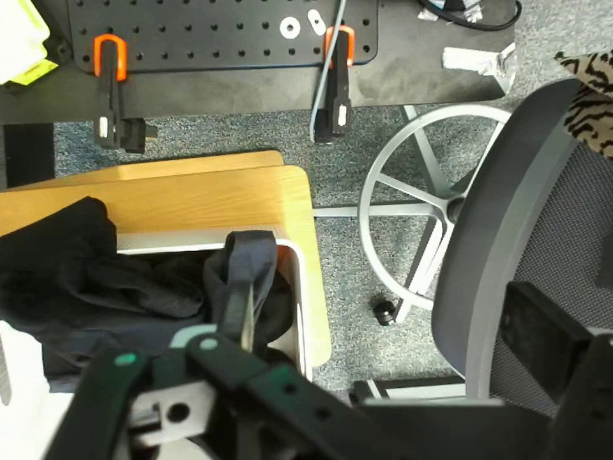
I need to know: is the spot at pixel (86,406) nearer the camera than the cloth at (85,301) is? yes
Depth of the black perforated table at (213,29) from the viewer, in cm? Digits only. 46.6
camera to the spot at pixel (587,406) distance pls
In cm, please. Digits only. 8.8
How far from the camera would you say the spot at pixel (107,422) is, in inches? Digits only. 3.4
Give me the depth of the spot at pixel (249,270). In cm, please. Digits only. 50.3
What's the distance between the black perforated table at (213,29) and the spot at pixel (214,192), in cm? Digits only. 24.3
